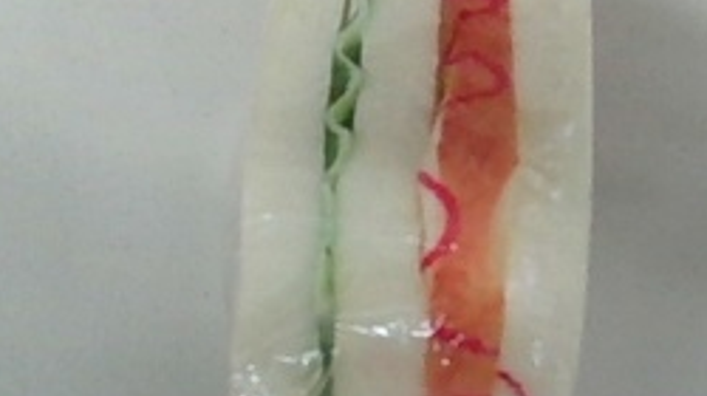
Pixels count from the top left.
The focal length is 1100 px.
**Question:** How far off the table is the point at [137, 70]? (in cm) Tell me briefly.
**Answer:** The point at [137, 70] is 0.0 centimetres above the table.

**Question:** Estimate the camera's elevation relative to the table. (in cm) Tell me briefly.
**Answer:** The lens's height over the table is 25.0 centimetres.

